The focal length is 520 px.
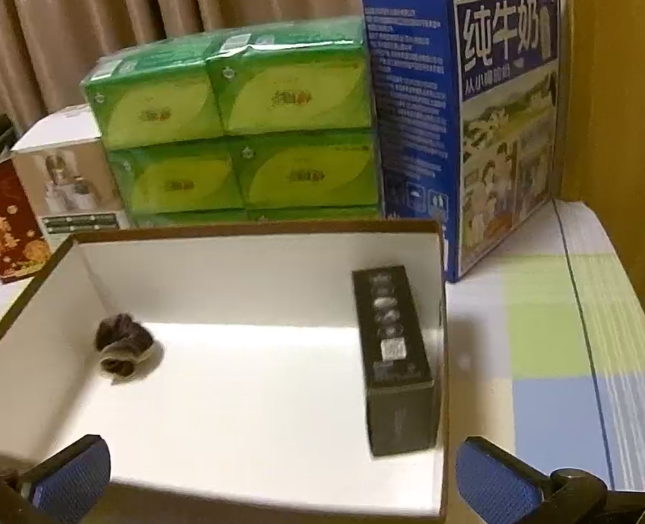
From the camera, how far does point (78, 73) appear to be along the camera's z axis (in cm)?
139.4

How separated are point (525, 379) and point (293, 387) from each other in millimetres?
190

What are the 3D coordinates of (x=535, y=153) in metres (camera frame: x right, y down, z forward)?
(0.232, -0.121, 0.533)

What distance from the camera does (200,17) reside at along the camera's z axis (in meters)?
1.43

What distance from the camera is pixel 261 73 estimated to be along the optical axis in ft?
1.36

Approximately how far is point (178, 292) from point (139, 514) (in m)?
0.25

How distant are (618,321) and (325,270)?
0.909ft

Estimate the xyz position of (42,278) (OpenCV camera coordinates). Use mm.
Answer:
(-244, 11, 413)

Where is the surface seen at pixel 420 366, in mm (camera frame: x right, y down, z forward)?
(63, 65, 324)

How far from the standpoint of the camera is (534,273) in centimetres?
49.9

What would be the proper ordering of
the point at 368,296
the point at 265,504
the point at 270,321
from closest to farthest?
the point at 265,504 < the point at 368,296 < the point at 270,321

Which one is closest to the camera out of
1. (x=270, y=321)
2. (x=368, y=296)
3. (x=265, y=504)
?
(x=265, y=504)

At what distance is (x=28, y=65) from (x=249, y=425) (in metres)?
1.49

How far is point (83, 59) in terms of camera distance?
1386mm

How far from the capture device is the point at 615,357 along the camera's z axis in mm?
398

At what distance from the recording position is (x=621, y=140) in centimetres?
54.1

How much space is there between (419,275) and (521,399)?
12.7cm

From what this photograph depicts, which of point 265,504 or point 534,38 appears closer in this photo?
point 265,504

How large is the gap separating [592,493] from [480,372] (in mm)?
348

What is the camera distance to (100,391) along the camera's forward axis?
0.43m

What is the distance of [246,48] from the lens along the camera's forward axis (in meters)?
0.41

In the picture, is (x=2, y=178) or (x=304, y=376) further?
(x=2, y=178)

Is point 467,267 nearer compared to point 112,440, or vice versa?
point 112,440
